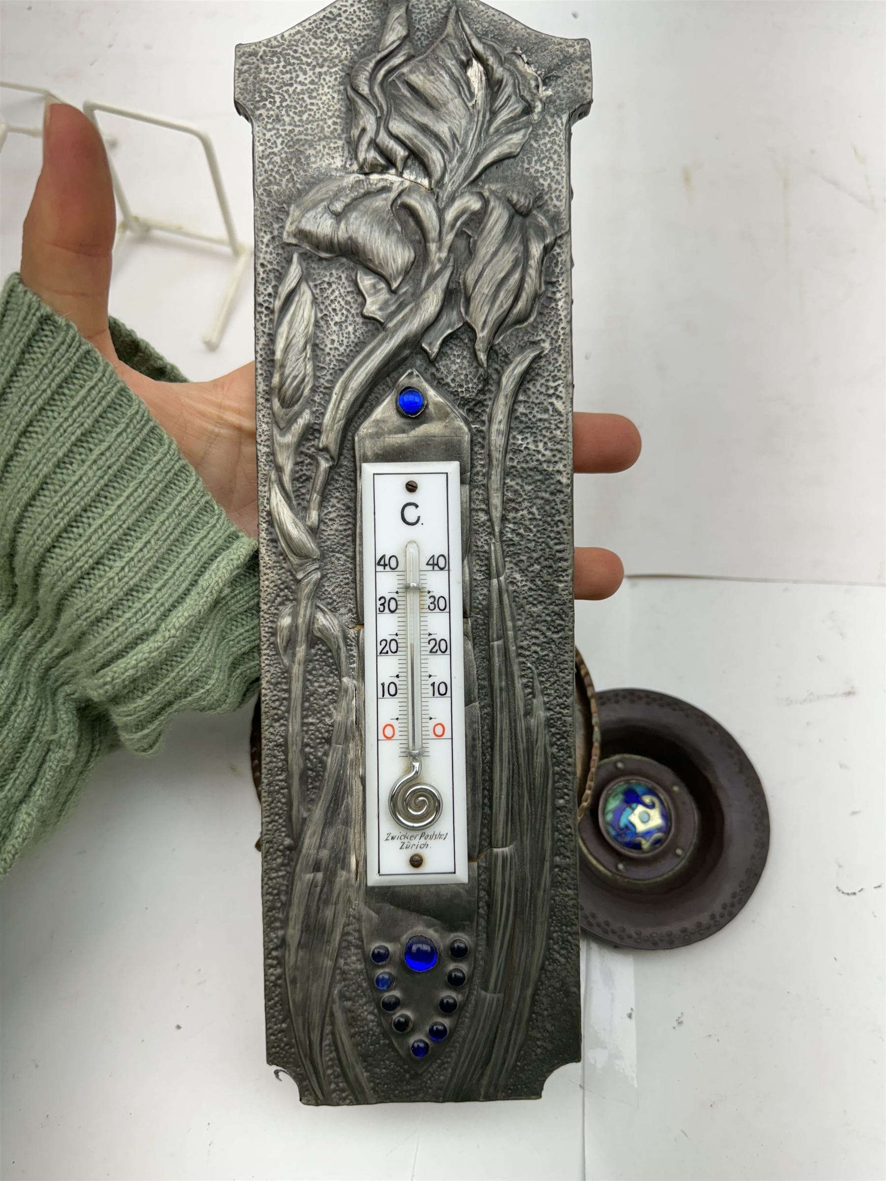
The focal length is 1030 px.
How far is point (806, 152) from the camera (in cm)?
37.0
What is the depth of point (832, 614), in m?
0.355
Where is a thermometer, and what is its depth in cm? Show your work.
Pixel: (415, 674)
Endpoints: (411, 462), (415, 884)
Apparent size = √((415 - 411)² + (884 - 462)²) = 422 px
Actual size ≈ 11.3 cm
Distance = focal length · actual size / apparent size = 1030 · 11.3 / 422 = 27.6 cm
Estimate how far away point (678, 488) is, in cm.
36.3
